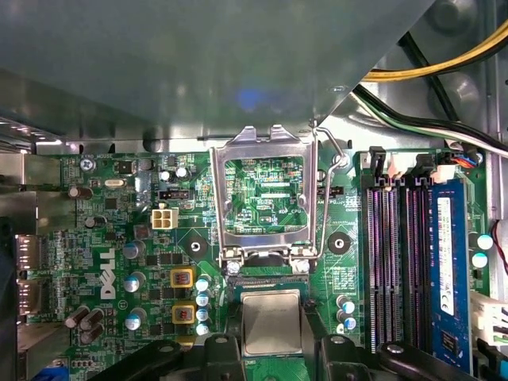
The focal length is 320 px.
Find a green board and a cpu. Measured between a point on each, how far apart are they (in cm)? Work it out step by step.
Green board: at (103, 207), depth ~ 16.4 cm
Cpu: at (271, 321), depth ~ 15.6 cm
Offset in the image plane ~ 10.4 cm
Depth offset = 16.4 - 15.6 = 0.8 cm
Straight-line distance = sqrt(offset in the image plane**2 + depth offset**2) = sqrt(10.4**2 + 0.8**2) = 10.4 cm
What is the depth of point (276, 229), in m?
0.17
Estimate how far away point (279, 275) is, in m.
0.16
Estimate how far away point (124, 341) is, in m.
0.16
